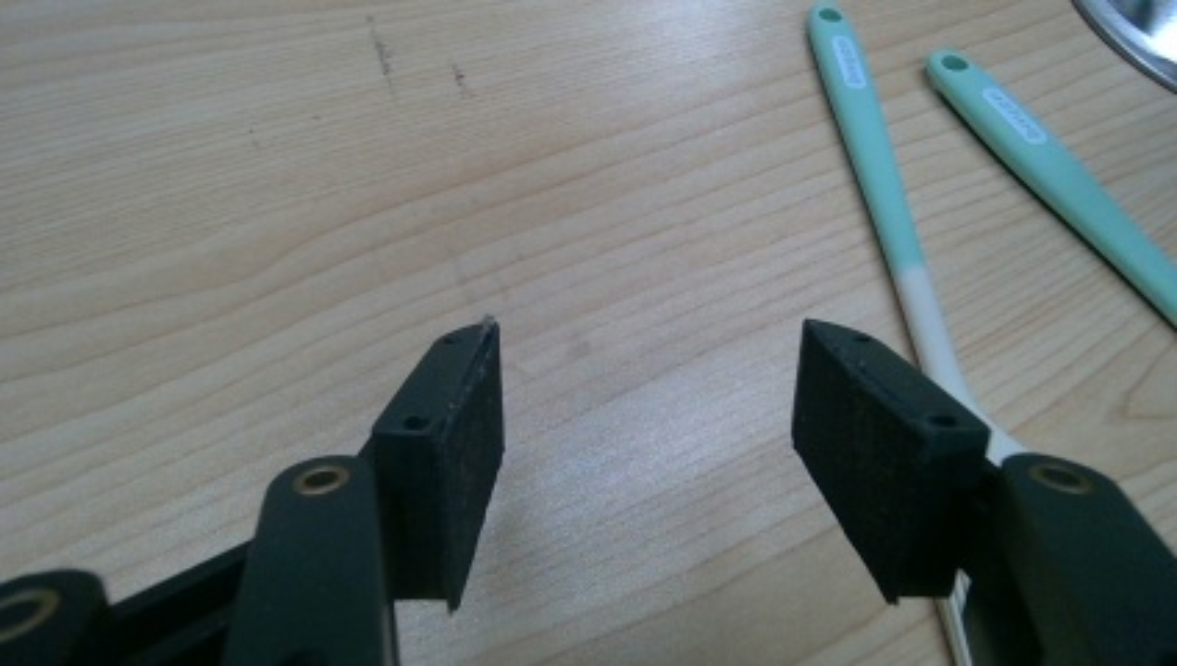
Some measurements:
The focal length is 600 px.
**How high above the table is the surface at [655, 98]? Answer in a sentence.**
It's 0.0 centimetres up.

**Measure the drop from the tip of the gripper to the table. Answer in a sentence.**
The tips are 3.1 centimetres up.

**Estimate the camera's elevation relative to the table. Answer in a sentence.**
It's 13.5 centimetres up.

